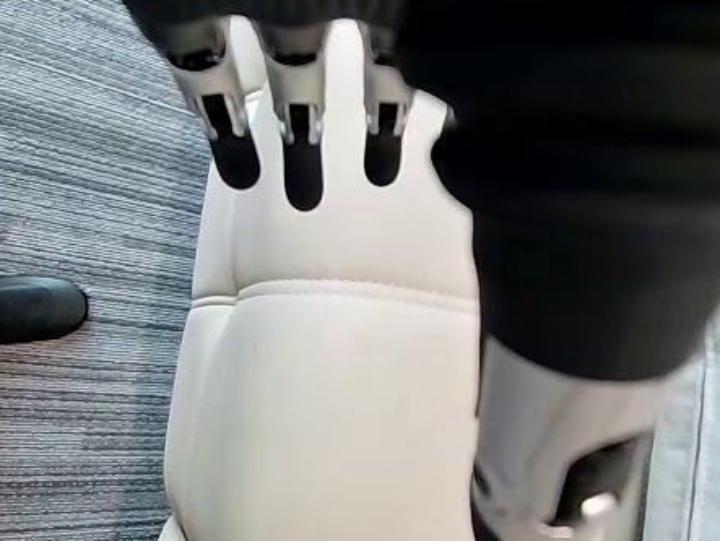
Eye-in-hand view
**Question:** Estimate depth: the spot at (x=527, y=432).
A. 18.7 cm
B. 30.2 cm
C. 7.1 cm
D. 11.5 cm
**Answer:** C

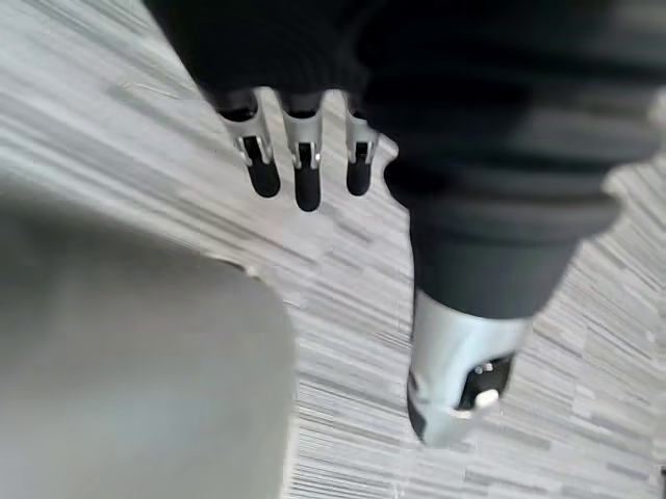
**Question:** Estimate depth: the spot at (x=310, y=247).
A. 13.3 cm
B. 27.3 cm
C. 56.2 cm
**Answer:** C

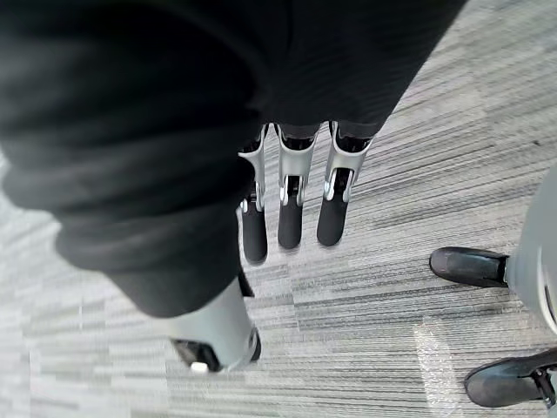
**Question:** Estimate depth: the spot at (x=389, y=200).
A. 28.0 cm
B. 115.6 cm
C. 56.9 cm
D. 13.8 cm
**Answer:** C

